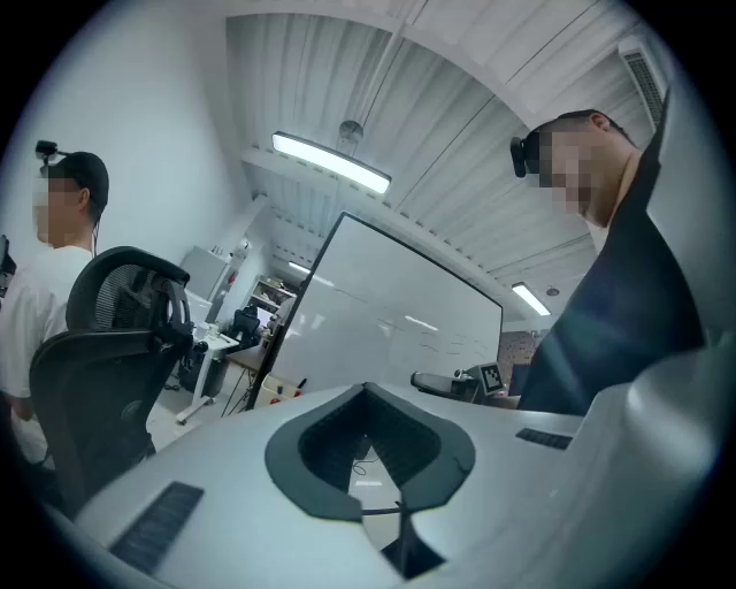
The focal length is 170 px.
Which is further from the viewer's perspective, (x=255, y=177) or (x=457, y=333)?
(x=255, y=177)

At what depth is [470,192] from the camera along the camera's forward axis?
1539 millimetres

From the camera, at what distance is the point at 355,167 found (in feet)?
4.414

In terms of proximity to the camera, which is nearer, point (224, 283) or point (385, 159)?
point (385, 159)

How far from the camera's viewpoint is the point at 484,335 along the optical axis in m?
0.960

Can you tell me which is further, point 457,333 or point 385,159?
point 385,159

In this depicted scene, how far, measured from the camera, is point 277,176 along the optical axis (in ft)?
7.141

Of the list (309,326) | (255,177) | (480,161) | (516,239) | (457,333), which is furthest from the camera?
(255,177)

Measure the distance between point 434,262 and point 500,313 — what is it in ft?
2.241

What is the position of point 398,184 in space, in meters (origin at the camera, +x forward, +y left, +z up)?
(1.797, -0.346, 1.259)

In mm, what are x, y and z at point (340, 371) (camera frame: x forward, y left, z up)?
(639, 108, -304)

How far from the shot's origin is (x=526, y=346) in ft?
9.960

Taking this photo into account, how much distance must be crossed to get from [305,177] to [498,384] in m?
2.563

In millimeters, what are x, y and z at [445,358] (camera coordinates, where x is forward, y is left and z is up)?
(819, -397, -336)

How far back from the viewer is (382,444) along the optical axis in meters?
0.079

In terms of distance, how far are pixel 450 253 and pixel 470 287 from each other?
1684mm

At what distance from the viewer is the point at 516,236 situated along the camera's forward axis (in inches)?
67.58

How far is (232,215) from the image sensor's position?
7.360 feet

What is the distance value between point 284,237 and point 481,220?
3918 millimetres

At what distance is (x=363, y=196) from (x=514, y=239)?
2.048 meters

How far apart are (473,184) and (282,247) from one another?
13.811ft

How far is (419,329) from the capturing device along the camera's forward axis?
0.800 metres

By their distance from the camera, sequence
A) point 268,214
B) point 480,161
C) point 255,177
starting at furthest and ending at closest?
point 268,214 > point 255,177 > point 480,161
